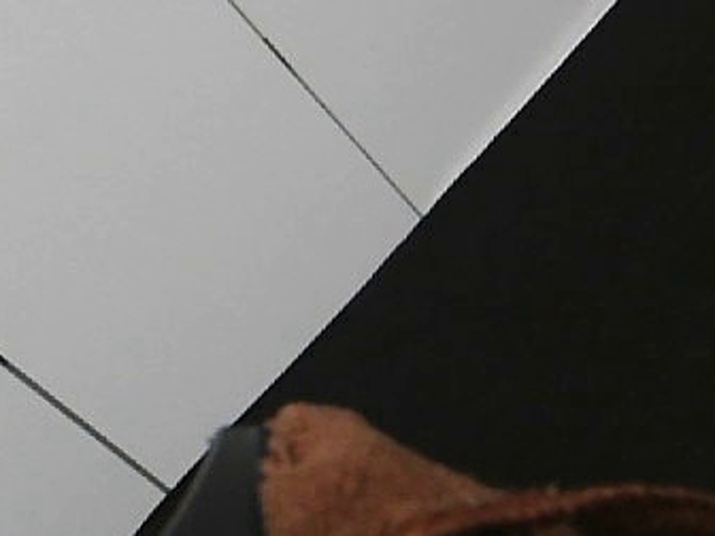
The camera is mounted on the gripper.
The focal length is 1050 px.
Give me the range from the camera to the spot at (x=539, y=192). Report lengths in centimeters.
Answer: 99.2 cm, roughly.
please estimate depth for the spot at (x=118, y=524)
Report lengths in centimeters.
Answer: The depth is 92.5 cm.
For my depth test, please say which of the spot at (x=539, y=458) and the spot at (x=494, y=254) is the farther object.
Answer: Probably the spot at (x=494, y=254).
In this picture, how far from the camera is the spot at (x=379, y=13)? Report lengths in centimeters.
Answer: It's roughly 97.9 cm from the lens.
